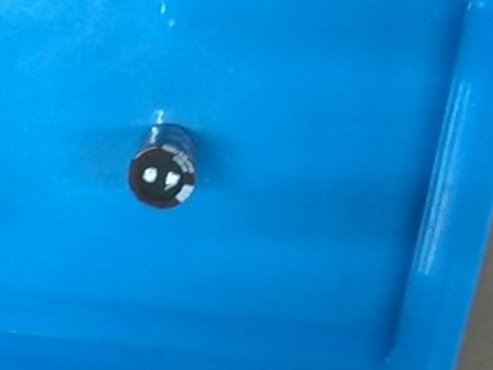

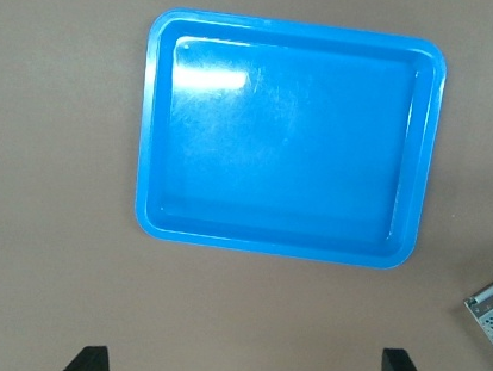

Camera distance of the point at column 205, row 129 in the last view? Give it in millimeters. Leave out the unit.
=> 558
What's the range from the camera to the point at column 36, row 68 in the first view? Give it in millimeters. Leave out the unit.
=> 336
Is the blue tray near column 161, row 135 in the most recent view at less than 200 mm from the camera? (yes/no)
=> No.
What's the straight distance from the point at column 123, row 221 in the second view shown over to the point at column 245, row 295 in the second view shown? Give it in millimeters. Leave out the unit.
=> 179
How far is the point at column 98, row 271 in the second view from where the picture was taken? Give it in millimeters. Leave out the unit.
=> 596
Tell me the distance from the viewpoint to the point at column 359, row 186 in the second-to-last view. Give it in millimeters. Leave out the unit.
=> 363
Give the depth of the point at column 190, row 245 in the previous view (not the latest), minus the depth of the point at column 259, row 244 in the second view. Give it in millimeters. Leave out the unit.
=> -177
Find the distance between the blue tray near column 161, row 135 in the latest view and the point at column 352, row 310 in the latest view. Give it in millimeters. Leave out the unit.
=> 322
